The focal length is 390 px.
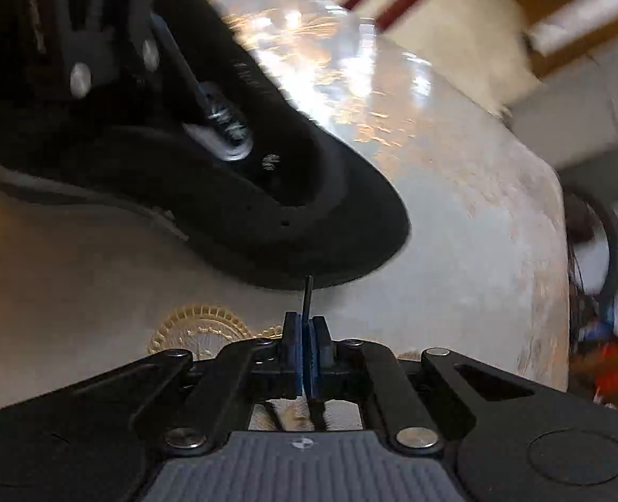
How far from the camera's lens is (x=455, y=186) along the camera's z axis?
35.3 centimetres

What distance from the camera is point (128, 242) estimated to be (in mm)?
193

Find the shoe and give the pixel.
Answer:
[306, 218]

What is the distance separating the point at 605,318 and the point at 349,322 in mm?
1310

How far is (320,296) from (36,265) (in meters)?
0.167

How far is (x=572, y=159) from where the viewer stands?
5.068 feet

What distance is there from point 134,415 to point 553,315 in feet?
1.587

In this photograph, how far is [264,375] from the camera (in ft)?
0.288

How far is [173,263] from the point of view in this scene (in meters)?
0.203

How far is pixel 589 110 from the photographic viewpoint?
1.470m

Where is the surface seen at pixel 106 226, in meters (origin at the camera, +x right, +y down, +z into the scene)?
(-0.105, -0.011, 0.187)

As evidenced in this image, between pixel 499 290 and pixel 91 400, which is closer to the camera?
pixel 91 400

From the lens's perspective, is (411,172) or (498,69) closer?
(411,172)

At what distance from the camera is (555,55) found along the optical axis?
228.8 centimetres

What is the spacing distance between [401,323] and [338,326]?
0.055 metres

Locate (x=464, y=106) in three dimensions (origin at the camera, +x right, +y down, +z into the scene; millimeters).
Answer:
(179, -163, 406)

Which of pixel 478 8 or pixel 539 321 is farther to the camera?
pixel 478 8

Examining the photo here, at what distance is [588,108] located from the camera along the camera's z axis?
1.476 m
